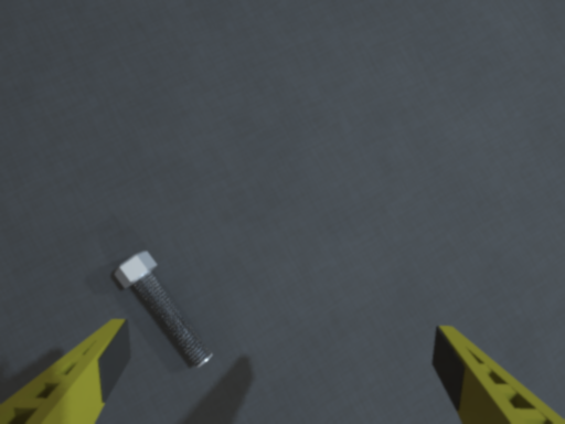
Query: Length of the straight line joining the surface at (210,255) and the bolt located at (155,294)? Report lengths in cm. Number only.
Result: 3.4
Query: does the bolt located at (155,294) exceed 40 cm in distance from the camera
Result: No.
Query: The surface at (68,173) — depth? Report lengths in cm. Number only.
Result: 22.7
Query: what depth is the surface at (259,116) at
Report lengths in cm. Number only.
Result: 25.0
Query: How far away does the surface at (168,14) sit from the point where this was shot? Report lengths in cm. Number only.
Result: 25.1
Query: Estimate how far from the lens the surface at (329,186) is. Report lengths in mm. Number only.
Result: 250
